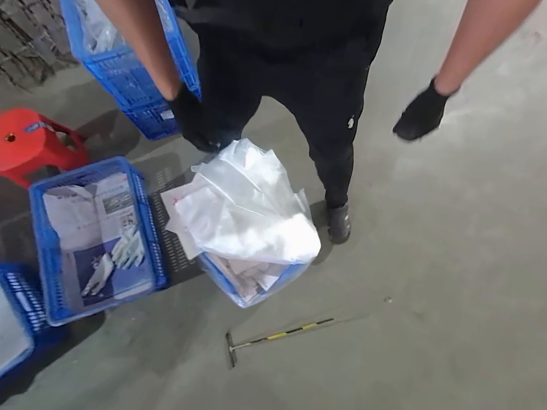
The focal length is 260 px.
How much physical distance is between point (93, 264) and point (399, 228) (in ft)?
5.533

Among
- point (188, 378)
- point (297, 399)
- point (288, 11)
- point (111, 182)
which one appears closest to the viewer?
point (288, 11)

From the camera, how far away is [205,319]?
1105 mm

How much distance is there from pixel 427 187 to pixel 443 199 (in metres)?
0.118

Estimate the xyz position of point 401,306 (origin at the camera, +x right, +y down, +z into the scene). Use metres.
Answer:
(0.703, 0.559, 1.414)

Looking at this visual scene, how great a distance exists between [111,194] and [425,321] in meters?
1.672

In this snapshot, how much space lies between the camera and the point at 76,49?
0.850 metres

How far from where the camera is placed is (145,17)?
0.414m

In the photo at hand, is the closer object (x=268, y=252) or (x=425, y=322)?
(x=268, y=252)

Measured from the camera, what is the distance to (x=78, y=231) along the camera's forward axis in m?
1.193

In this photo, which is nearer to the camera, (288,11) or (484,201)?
(288,11)

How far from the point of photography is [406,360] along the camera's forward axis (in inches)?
49.93

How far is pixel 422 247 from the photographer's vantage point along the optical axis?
61.17 inches

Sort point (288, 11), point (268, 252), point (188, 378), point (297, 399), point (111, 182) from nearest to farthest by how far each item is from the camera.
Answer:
point (288, 11), point (268, 252), point (188, 378), point (111, 182), point (297, 399)

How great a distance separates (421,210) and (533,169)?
0.645 metres

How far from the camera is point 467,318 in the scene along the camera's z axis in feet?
4.117

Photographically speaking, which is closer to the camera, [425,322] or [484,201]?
[425,322]

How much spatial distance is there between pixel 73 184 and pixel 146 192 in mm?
308

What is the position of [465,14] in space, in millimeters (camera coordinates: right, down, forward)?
(291, -289, 389)

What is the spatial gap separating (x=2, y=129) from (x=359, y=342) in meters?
1.934

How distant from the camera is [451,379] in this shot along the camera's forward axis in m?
1.122

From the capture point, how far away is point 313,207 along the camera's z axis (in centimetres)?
120.0

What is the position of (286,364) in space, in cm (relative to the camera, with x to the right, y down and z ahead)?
(7.5, 95.8, 154.5)
